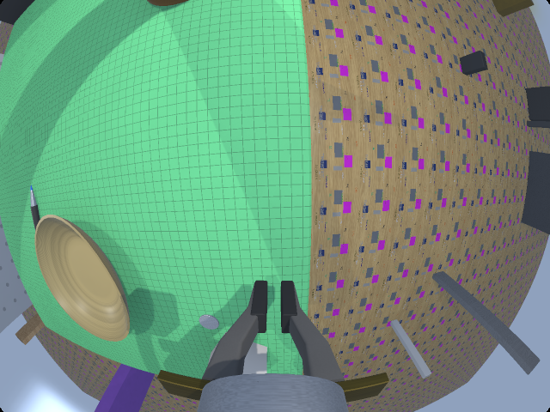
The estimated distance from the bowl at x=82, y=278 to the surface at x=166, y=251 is fifteen centimetres.
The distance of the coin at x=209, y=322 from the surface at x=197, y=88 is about twenty-two centimetres.
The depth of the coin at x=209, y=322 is nineteen centimetres.
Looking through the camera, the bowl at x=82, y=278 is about eighteen centimetres away.
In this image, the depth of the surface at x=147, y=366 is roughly twenty-two centimetres.
